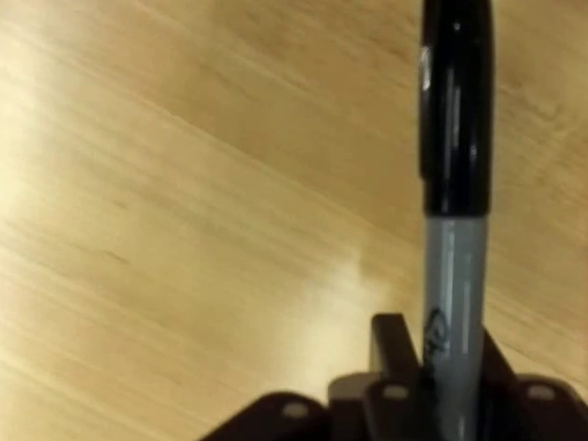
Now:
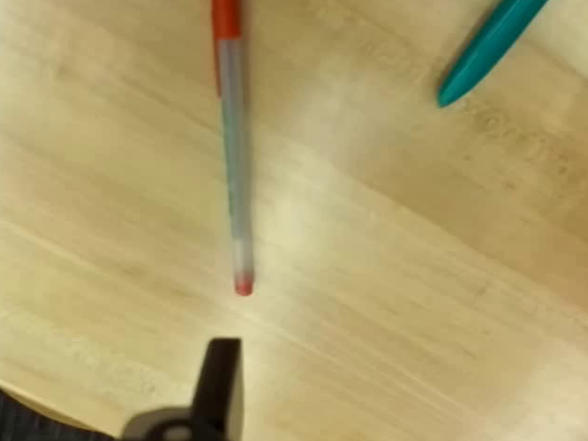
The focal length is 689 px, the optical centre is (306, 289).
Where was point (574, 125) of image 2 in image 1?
out of view
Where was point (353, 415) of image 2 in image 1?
out of view
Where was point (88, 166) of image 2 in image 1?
hidden
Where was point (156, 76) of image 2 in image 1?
[506, 316]
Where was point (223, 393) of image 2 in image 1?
on the gripper
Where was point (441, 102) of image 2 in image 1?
out of view
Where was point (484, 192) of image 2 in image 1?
out of view
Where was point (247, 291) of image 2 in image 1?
out of view
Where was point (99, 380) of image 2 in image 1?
out of view
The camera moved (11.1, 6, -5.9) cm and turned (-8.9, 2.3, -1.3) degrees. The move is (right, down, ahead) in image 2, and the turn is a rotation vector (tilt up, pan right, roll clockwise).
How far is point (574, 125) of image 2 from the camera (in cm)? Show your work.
Same point in image 1: out of view, so can't triangulate
Estimated depth ~ 27.3 cm
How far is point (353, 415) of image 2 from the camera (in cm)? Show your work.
Same point in image 1: out of view, so can't triangulate
Estimated depth ~ 35.0 cm
